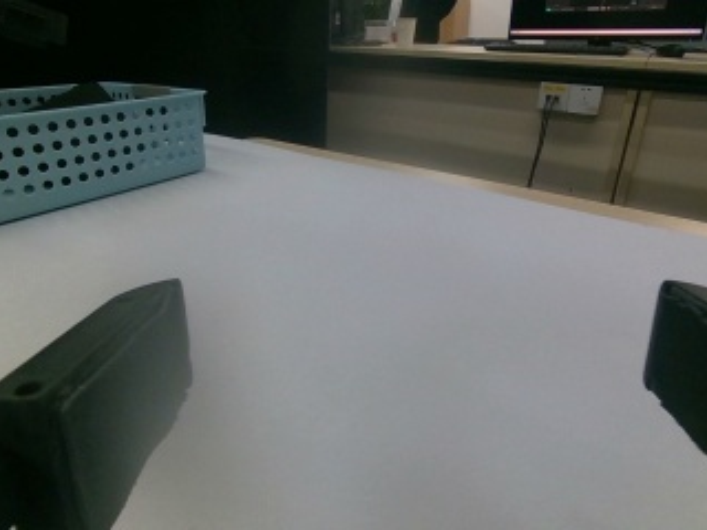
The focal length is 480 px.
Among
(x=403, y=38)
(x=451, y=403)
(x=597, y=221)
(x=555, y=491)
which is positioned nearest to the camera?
(x=555, y=491)

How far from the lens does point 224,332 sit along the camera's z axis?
263mm

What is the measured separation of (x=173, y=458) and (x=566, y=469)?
152 mm

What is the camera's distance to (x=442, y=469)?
0.594ft

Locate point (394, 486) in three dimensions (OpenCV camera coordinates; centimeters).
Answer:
(1.5, 8.2, 17.5)

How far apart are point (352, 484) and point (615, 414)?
12.0cm

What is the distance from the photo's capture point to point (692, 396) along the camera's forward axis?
80mm

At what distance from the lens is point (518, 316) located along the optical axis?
0.275 metres

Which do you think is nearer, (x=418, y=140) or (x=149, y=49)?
(x=149, y=49)

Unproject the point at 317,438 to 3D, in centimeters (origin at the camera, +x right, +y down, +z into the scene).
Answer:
(-1.5, 7.1, 19.6)

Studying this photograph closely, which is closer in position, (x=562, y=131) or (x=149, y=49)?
(x=149, y=49)

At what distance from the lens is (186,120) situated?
502 mm

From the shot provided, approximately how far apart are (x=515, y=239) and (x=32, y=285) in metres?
0.340

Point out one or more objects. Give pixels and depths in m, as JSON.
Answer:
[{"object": "basket", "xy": [47, 151], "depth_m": 0.405}]

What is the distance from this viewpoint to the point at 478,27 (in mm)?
2480

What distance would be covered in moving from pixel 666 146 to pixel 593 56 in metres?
0.339

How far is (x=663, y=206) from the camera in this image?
1363 mm

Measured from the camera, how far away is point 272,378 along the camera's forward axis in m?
0.230
